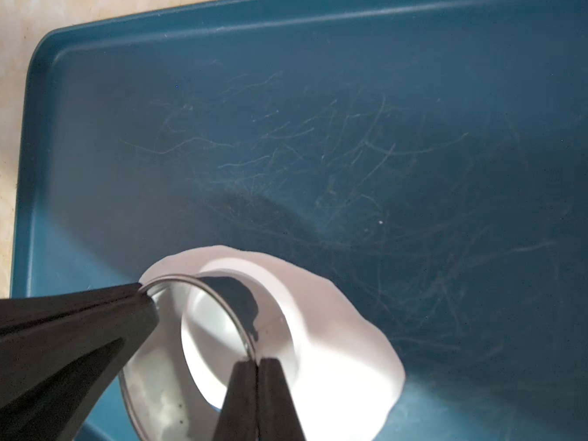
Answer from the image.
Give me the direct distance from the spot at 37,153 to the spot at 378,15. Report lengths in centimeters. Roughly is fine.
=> about 26cm
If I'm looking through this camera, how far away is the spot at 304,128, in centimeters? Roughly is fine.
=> about 14cm
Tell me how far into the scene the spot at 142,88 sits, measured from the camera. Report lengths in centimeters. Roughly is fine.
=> about 18cm
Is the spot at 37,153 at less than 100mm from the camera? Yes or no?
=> no
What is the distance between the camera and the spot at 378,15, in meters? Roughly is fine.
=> about 0.13m
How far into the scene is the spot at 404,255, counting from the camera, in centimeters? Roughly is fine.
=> about 13cm
